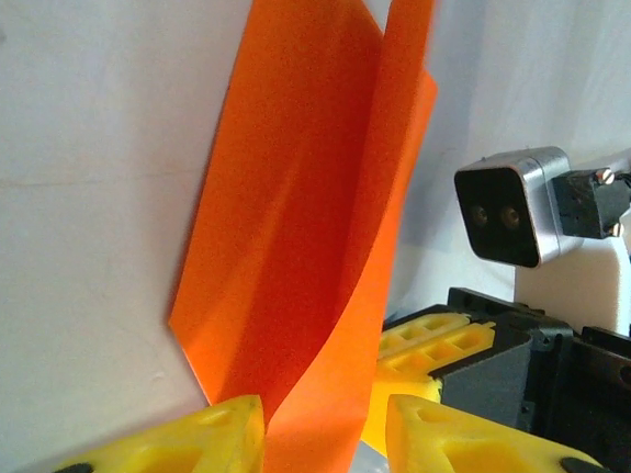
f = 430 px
I need to move sideways to line up with the orange paper sheet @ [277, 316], and the move is 1.3cm left.
Moving straight along its axis, the tool tip reaches the level of the orange paper sheet after 2.9cm.
